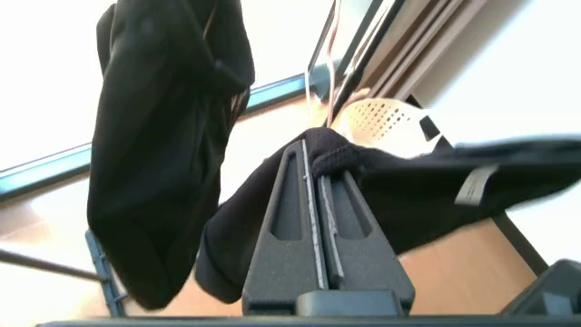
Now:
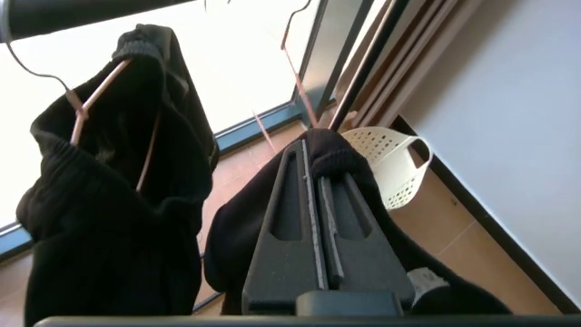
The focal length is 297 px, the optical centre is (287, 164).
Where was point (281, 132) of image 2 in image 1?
[295, 101]
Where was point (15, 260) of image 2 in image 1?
[33, 197]
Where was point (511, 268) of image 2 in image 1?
[509, 250]
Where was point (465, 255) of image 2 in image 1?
[465, 234]
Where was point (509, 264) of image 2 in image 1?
[507, 246]
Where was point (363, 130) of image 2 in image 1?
[377, 101]
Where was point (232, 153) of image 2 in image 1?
[245, 117]
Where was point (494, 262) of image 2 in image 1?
[493, 242]
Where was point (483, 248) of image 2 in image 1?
[483, 229]
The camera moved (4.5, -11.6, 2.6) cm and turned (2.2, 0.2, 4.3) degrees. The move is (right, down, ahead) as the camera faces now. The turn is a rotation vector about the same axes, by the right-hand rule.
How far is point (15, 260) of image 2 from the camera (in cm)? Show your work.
Match in image 1: (33, 197)
Lens distortion: small
With the camera's turn undone = (33, 197) rotated by (-2.2, -0.2, -4.3) degrees = (33, 228)
Shift in y = 228 - 260 = -32 px
Pixels from centre = 228 - 164 = 64 px
Depth = (focal length * move down - pixels from centre * move ahead) / shift = (297 * (-11.6) - 64 * 2.6) / (-32) = (-3445.2 - 166.4) / (-32) = -3611.6 / (-32) = 112.9 cm
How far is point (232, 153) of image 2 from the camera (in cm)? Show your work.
Match in image 1: (245, 117)
Lens distortion: small
With the camera's turn undone = (245, 117) rotated by (-2.2, -0.2, -4.3) degrees = (241, 132)
Shift in y = 132 - 153 = -21 px
Pixels from centre = 132 - 164 = -32 px
Depth = (focal length * move down - pixels from centre * move ahead) / shift = (297 * (-11.6) - (-32) * 2.6) / (-21) = (-3445.2 - (-83.2)) / (-21) = -3362 / (-21) = 160.1 cm
